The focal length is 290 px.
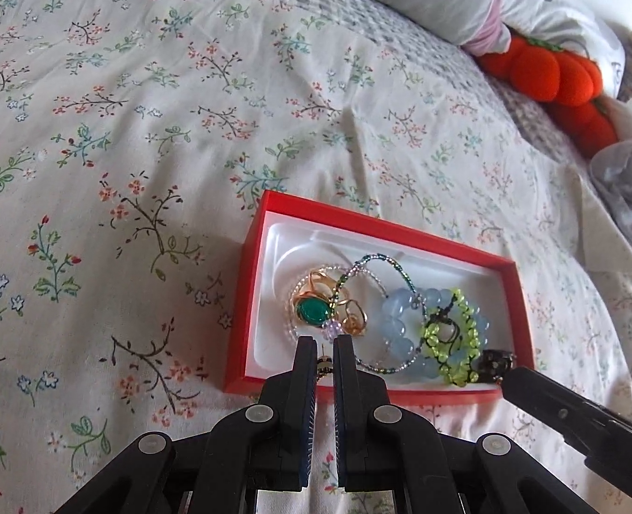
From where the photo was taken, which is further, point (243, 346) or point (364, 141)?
point (364, 141)

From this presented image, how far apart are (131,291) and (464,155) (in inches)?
15.55

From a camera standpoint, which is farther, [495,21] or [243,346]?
[495,21]

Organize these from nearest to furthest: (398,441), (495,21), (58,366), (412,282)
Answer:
(398,441) → (58,366) → (412,282) → (495,21)

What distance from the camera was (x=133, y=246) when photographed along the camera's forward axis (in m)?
0.17

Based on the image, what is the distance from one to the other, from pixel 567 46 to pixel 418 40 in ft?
1.60

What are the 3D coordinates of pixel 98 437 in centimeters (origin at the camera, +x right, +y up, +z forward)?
(-10.5, -8.6, 12.2)

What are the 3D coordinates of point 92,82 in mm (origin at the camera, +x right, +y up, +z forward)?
(-192, 147, 215)

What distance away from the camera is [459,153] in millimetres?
388

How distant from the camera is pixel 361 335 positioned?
0.559 ft

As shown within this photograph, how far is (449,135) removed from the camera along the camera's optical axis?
1.251ft

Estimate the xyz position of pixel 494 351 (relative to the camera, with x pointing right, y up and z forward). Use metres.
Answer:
(0.106, -0.057, 0.179)

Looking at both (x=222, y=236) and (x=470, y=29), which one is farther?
(x=470, y=29)

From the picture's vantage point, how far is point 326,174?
261 millimetres

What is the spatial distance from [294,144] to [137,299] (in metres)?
0.18

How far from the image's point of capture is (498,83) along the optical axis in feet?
2.03

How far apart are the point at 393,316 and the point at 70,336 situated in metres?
0.17

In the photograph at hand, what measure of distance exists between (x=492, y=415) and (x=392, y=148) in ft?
0.87

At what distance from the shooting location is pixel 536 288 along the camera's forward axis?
0.31m

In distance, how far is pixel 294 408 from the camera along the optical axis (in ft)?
0.27

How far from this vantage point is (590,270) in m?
0.42

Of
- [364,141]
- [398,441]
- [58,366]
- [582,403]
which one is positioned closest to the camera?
[398,441]

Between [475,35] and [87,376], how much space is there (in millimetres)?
783
